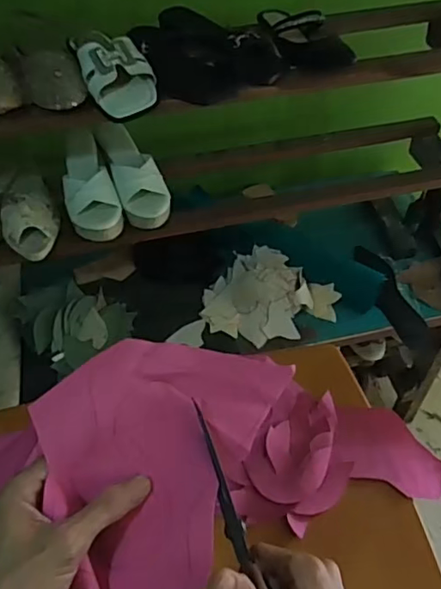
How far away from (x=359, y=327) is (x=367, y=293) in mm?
70

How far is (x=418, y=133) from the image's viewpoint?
1.12m

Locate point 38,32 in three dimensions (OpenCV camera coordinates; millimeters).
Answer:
(-294, -424, 890)

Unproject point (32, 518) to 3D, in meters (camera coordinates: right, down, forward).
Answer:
(-0.119, 0.142, 0.357)

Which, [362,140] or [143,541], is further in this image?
[362,140]

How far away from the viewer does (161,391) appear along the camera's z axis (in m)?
0.41

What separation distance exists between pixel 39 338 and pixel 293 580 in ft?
2.38

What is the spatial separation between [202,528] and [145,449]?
2.63 inches

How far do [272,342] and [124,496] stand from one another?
705 mm

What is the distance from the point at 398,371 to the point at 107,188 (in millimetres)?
977

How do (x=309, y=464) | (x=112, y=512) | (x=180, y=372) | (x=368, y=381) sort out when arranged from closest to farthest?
1. (x=112, y=512)
2. (x=180, y=372)
3. (x=309, y=464)
4. (x=368, y=381)

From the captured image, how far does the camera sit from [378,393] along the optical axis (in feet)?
5.36

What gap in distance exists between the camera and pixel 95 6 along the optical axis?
960mm

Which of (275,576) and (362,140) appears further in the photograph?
(362,140)

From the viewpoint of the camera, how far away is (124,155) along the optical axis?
93.7 centimetres

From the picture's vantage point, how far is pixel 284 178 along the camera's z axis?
53.71 inches

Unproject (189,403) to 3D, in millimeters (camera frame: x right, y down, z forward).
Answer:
(-22, 79, 404)

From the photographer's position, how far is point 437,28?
0.98 meters

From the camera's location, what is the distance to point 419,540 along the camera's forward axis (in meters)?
0.73

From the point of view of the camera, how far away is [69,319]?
1.02 m

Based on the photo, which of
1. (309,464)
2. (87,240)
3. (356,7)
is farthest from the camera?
(356,7)
